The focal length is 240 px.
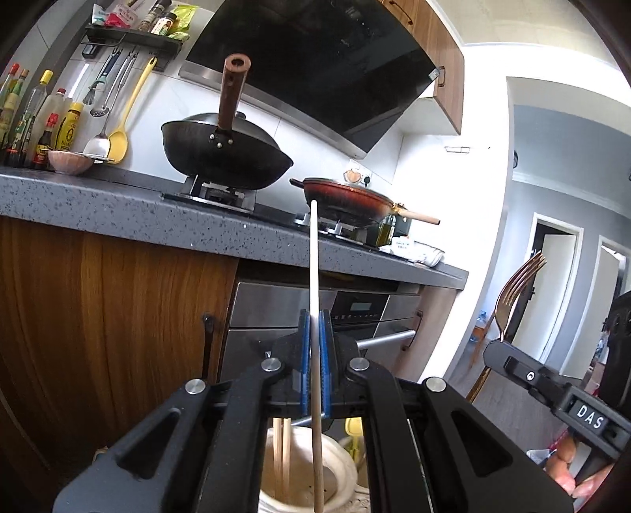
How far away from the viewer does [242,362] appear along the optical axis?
0.365 m

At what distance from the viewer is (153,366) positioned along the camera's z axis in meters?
0.271

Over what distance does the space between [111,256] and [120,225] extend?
0.170 feet

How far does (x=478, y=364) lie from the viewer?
1954mm

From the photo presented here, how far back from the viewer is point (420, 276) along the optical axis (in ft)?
1.976

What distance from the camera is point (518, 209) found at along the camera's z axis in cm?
241.5

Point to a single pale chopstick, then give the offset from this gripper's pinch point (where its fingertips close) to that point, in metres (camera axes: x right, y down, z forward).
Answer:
[313,260], offset (0.001, -0.034, 0.018)

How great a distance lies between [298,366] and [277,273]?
31.9 centimetres

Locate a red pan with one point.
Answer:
(346, 199)

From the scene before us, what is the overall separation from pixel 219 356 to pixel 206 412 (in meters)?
0.320

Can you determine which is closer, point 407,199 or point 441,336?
point 441,336

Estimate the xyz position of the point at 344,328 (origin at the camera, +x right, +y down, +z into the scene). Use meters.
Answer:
(0.070, 0.151, 0.508)

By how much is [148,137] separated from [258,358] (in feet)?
2.429

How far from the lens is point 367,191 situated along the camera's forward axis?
68.7cm

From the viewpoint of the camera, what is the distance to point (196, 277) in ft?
0.940

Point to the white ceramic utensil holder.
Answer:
(303,477)

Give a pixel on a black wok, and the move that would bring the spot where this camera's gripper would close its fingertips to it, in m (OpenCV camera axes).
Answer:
(226, 157), offset (-0.171, -0.237, 0.305)

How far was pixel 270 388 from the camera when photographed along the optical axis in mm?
71

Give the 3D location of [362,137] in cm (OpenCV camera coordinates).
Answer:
(22.7, -54.8, 98.5)

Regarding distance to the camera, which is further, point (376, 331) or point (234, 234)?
point (376, 331)

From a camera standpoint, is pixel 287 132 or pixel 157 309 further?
pixel 287 132

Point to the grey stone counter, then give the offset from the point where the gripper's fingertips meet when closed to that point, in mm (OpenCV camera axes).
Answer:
[119,205], offset (-195, -89, 53)
